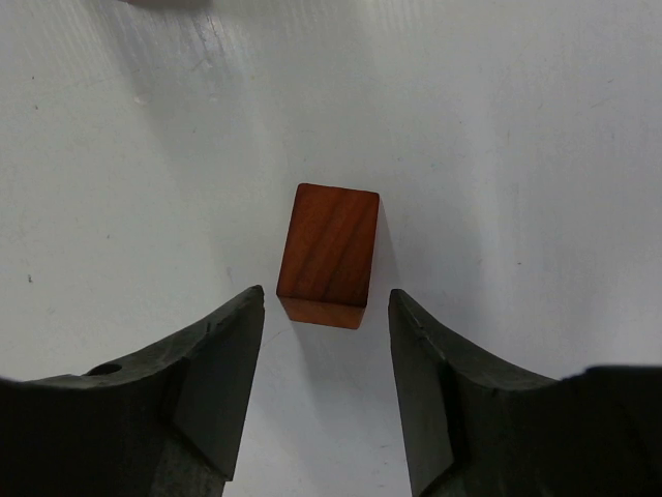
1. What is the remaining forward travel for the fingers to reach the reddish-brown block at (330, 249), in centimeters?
0.6 centimeters
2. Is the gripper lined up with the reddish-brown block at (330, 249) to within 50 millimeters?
yes
